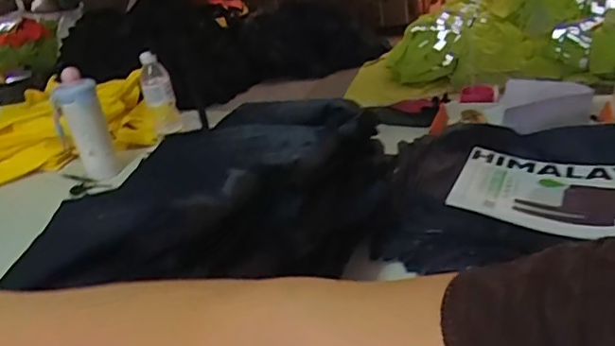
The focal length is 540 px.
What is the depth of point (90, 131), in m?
1.100
